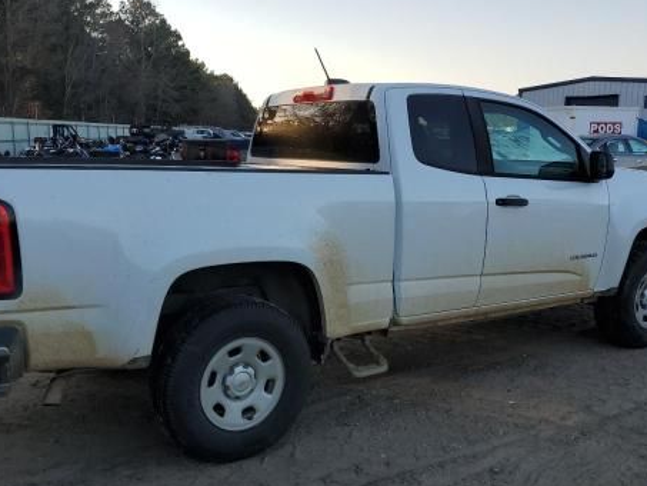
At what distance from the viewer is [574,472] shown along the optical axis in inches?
145

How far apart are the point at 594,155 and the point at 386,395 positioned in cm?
223

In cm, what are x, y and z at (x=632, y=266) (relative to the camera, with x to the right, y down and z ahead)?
(240, 19, 564)

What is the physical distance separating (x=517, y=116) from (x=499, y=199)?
2.36 ft

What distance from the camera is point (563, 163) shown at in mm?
5088

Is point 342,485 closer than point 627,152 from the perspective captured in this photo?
Yes

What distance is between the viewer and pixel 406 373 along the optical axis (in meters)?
5.19

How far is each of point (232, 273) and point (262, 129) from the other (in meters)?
1.99

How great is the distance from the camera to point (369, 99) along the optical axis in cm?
439

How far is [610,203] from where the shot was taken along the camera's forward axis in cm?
531

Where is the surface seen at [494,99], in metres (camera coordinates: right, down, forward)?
(1.14, -0.95, 4.82)

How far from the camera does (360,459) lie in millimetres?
3800

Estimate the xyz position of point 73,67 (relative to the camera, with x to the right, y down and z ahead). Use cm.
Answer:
(-2508, -1753, 7160)

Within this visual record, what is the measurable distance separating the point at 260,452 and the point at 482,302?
5.89 feet

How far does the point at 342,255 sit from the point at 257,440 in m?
1.10

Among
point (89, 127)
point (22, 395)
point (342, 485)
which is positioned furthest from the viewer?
point (89, 127)

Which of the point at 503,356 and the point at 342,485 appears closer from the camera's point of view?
the point at 342,485

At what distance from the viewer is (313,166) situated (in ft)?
15.5

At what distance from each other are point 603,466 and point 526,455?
39 centimetres

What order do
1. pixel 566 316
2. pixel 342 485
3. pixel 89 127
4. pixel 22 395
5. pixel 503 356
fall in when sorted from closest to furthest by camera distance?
pixel 342 485 → pixel 22 395 → pixel 503 356 → pixel 566 316 → pixel 89 127

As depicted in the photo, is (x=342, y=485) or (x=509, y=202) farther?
(x=509, y=202)

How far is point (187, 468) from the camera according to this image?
144 inches

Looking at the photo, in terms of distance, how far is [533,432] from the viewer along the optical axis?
4.18 meters
